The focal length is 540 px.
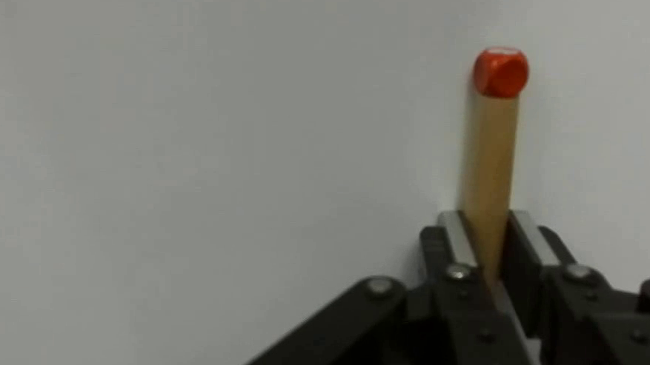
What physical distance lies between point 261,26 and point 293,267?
7.6 cm

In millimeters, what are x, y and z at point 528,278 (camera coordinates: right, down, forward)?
(51, 24, 132)

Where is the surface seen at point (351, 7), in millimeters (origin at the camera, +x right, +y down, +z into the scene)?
(7, -46, 143)

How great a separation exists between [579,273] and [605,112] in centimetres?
5.3

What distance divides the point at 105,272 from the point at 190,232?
0.108 feet

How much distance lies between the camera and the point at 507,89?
14.1cm

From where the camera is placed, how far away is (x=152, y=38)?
5.94 inches

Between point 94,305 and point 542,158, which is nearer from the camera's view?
point 542,158

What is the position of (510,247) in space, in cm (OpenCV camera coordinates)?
(5.3, 1.9, 15.0)

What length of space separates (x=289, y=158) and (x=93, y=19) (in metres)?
0.06

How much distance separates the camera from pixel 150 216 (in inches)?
6.83

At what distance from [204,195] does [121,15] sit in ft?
0.18

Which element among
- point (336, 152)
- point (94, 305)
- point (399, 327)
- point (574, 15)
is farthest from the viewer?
point (94, 305)

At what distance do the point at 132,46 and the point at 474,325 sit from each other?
0.11 m

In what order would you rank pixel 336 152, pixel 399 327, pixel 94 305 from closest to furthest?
pixel 399 327 → pixel 336 152 → pixel 94 305

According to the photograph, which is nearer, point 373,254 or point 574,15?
point 574,15

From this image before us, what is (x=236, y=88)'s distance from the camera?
0.507 feet

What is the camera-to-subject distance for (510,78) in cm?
14.0

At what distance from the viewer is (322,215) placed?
0.552 ft

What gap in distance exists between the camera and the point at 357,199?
165 mm

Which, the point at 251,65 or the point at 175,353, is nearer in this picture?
the point at 251,65

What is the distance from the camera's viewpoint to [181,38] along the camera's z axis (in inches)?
5.91

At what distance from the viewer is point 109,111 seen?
161 mm
